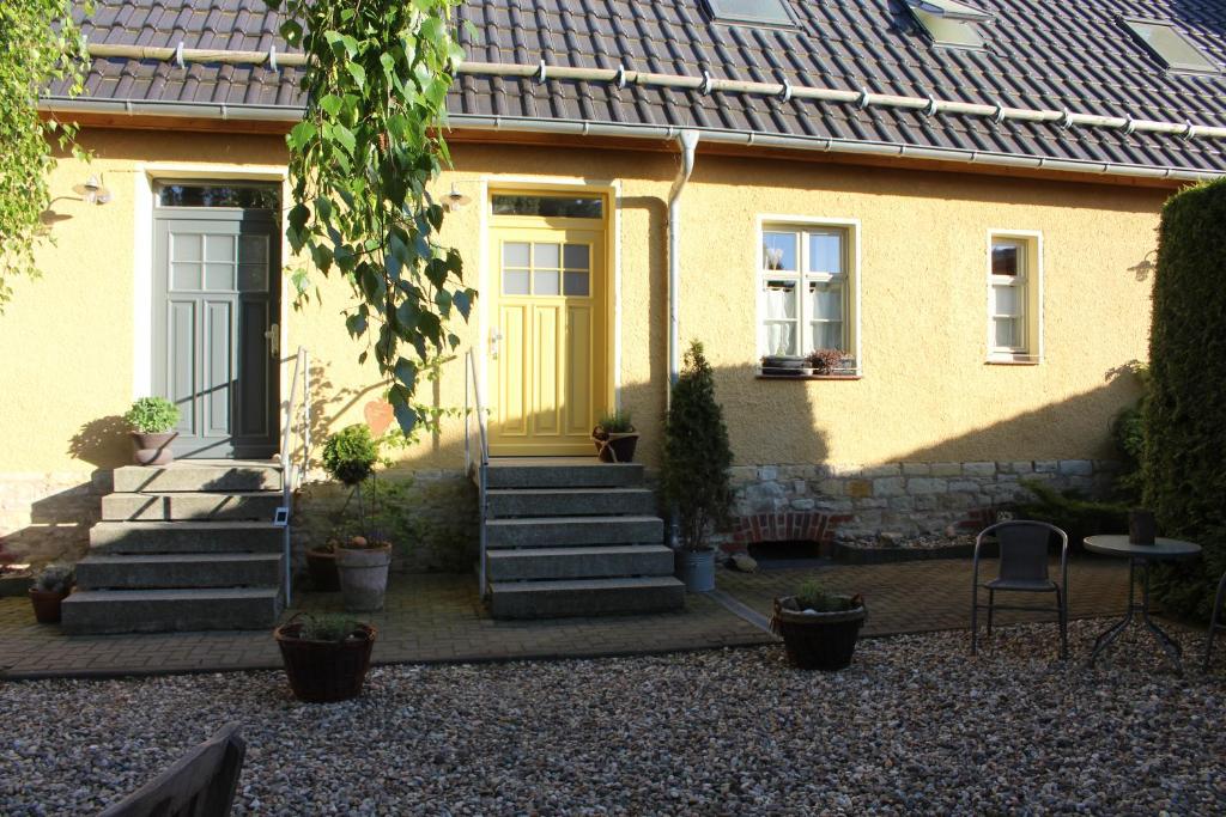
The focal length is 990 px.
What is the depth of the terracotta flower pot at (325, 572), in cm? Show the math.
Opposite edges: (323, 548), (323, 592)
Physical size ~ 33.5 cm
Apparent size = 592 - 548 = 44 px
Distance = focal length * physical size / apparent size = 990 * 33.5 / 44 = 753.8 cm
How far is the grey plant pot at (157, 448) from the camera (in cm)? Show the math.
Opposite edges: (131, 435), (177, 435)
Physical size ~ 34.6 cm
Apparent size = 177 - 131 = 46 px
Distance = focal length * physical size / apparent size = 990 * 34.6 / 46 = 744.7 cm
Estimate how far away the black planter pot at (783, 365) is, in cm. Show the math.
Opposite edges: (760, 365), (806, 366)
Physical size ~ 40.6 cm
Apparent size = sqrt((806 - 760)**2 + (366 - 365)**2) = 46 px
Distance = focal length * physical size / apparent size = 990 * 40.6 / 46 = 873.8 cm
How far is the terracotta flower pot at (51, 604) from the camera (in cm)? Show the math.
Opposite edges: (30, 591), (69, 591)
Physical size ~ 25.6 cm
Apparent size = 69 - 30 = 39 px
Distance = focal length * physical size / apparent size = 990 * 25.6 / 39 = 649.8 cm
